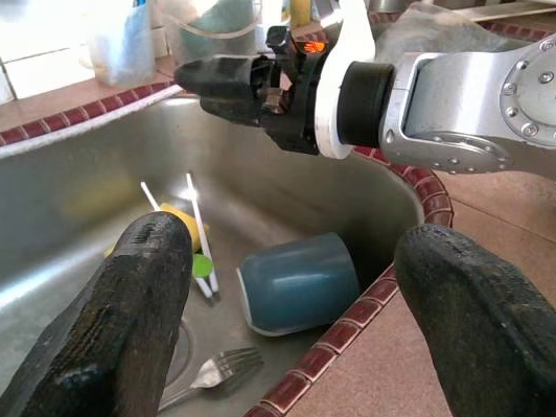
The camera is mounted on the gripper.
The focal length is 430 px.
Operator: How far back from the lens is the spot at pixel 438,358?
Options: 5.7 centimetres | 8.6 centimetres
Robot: 8.6 centimetres
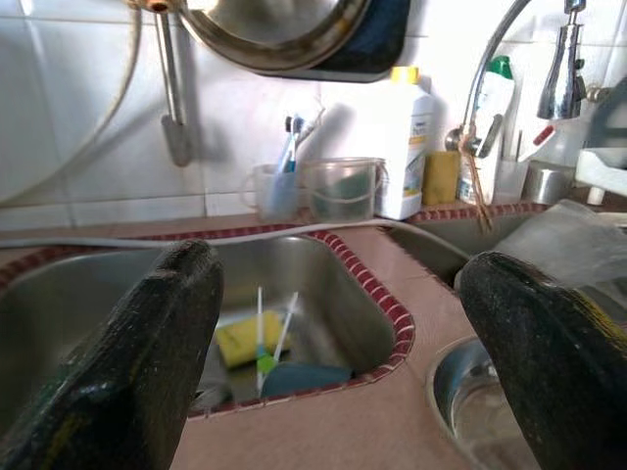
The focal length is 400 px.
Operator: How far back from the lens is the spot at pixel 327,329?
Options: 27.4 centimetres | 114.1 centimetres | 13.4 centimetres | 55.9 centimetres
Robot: 55.9 centimetres
